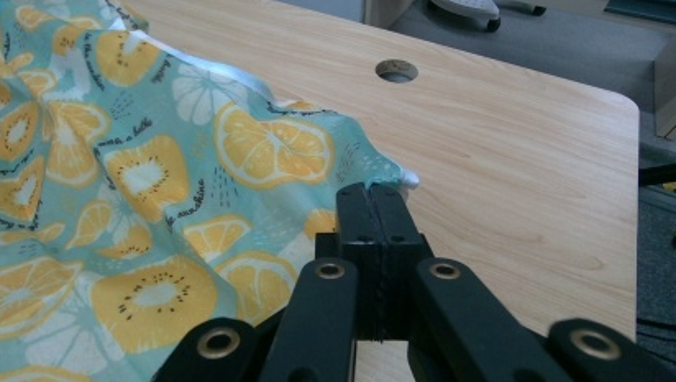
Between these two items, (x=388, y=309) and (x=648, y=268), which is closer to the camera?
(x=388, y=309)

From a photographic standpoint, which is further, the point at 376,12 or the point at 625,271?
the point at 376,12

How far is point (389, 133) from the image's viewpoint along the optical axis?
0.34 metres

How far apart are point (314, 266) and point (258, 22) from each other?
1.615ft

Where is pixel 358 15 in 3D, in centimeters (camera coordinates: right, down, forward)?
(8.2, -70.8, 143.2)

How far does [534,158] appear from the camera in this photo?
0.32m

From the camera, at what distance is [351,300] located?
0.06m

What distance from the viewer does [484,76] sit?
40.6 centimetres

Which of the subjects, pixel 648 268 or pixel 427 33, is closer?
pixel 648 268

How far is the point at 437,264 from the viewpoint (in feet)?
0.24

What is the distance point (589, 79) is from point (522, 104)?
1350mm

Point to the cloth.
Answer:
(150, 182)

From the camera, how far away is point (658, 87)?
1350 millimetres

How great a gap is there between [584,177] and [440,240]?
0.492 feet

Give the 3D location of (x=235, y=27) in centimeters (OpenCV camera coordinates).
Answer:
(-13.9, -22.2, 47.8)

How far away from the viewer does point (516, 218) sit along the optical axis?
27.8 cm

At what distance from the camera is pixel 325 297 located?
0.06m

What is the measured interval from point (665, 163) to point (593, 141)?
1137mm
